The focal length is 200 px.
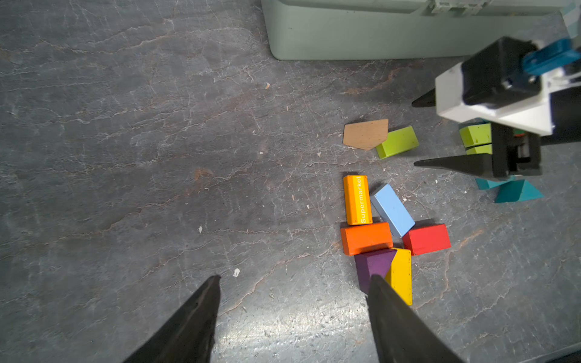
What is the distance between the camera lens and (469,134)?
321 millimetres

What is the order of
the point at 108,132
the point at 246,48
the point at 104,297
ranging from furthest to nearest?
the point at 246,48
the point at 108,132
the point at 104,297

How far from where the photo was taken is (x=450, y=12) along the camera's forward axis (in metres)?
0.243

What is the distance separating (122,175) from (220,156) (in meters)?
0.103

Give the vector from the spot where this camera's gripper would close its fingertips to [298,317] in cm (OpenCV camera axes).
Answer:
(0.6, 9.8, 13.1)

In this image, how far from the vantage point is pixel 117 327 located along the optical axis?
193 mm

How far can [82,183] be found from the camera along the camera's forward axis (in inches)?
8.27

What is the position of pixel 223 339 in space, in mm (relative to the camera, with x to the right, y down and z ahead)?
(-71, 158, 208)

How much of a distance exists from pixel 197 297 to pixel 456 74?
0.211m

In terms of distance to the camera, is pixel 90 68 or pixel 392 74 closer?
pixel 90 68

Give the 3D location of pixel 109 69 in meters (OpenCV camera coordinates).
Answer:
(-0.217, -0.117, 0.239)

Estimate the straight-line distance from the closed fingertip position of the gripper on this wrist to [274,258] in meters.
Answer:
0.146

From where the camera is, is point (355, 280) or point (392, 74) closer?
point (355, 280)

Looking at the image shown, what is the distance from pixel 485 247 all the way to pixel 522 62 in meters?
0.275

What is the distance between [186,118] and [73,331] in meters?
0.220

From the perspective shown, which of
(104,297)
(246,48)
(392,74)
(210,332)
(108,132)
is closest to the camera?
(210,332)

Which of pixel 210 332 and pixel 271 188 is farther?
pixel 271 188

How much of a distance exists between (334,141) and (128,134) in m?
0.250

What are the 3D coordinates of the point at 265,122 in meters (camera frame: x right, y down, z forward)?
(-0.036, -0.066, 0.266)

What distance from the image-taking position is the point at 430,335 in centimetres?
6.2

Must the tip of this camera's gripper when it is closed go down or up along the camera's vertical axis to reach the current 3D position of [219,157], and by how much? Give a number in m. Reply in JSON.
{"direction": "up", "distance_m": 0.072}

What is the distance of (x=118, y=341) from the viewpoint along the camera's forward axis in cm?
19.1

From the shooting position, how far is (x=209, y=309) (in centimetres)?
8.5

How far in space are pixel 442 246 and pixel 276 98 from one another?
28.8 cm

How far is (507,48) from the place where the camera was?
0.128m

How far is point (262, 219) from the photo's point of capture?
0.240 meters

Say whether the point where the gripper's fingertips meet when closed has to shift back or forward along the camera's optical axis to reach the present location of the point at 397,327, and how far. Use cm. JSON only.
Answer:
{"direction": "back", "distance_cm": 2.5}
